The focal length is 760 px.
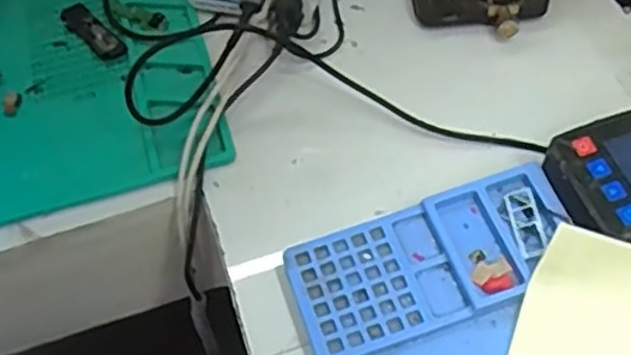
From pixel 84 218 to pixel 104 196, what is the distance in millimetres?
17

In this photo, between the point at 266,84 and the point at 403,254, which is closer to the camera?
the point at 403,254

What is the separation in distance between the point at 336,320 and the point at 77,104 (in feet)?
0.754

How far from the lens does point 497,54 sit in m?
0.487

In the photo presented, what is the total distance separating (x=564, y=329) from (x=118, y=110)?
29.2 cm

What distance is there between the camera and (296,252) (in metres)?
0.406

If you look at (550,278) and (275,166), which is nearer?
(550,278)

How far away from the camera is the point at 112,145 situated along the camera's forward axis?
0.466 m

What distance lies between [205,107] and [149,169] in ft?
0.166

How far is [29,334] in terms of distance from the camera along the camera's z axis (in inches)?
20.05

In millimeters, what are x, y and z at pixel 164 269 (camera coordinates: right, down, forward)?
(-97, 59, 499)

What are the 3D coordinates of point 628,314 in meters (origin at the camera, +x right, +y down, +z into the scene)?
(0.156, 0.068, 0.374)

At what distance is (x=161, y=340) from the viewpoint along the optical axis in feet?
3.767

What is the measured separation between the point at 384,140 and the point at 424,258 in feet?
0.294

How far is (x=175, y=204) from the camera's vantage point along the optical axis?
450mm

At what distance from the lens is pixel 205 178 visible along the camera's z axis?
0.449 m

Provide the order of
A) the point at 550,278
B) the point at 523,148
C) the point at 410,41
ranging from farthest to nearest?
the point at 410,41, the point at 523,148, the point at 550,278

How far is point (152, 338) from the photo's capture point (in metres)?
1.149

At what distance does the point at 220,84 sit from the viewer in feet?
1.535

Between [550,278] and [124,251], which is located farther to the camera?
[124,251]

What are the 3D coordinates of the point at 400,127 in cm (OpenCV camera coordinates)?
(5.2, -3.0, 46.2)

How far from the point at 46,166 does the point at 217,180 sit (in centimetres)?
10.7

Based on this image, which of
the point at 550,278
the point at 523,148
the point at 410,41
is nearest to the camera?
the point at 550,278
